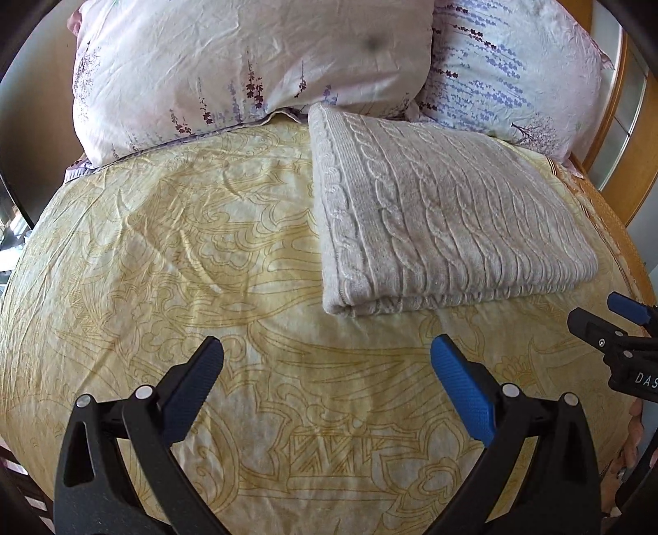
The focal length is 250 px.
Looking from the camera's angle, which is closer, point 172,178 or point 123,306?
point 123,306

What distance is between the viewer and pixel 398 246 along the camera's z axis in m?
0.119

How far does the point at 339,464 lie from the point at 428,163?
0.176 m

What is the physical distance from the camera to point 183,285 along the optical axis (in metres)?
0.139

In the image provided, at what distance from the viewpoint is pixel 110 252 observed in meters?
0.148

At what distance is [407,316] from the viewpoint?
0.134 meters

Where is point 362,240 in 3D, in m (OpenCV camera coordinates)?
(0.017, -0.015, 0.122)

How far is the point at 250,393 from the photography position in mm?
107

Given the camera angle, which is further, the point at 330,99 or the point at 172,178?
the point at 330,99

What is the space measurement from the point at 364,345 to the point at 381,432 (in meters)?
0.045

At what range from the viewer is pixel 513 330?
0.130 meters

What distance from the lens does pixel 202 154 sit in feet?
0.750

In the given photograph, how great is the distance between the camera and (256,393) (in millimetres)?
107

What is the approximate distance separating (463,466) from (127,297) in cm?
22.0

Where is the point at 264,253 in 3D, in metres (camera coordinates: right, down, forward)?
(-0.039, -0.011, 0.156)

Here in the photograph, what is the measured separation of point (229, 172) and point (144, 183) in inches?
3.90
